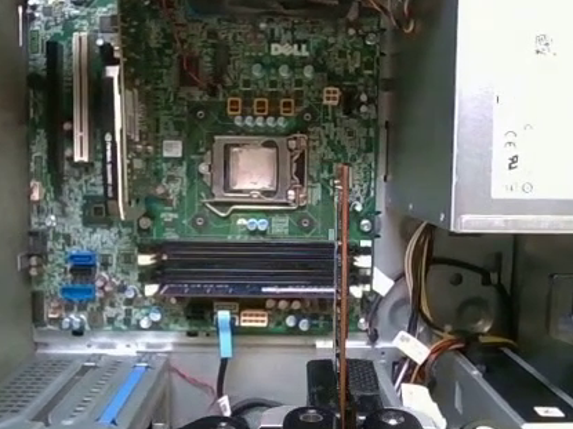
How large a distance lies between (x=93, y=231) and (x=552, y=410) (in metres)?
0.309

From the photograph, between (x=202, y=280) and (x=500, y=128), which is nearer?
(x=500, y=128)

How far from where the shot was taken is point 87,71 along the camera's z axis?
1.215ft

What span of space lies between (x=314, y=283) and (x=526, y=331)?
5.93 inches

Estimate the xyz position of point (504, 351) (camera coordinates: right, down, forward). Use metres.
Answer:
(0.146, 0.092, 0.362)

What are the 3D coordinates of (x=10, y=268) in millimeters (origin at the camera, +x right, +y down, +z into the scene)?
(-183, 36, 363)

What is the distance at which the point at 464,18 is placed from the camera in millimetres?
242

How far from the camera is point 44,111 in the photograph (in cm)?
38.1

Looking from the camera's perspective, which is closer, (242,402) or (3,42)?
(3,42)

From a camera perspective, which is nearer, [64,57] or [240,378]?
[64,57]

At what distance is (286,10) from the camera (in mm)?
322

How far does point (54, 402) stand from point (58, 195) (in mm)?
140

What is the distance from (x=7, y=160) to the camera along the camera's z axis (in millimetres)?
358

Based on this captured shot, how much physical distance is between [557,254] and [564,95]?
0.389 feet

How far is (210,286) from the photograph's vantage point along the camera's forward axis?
378mm

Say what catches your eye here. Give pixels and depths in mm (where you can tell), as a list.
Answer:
- power supply (529, 95): 246 mm
- processor socket (246, 167): 382 mm
- ram (344, 276)

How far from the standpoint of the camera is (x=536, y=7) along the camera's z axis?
24.2 cm

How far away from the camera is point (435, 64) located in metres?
0.276
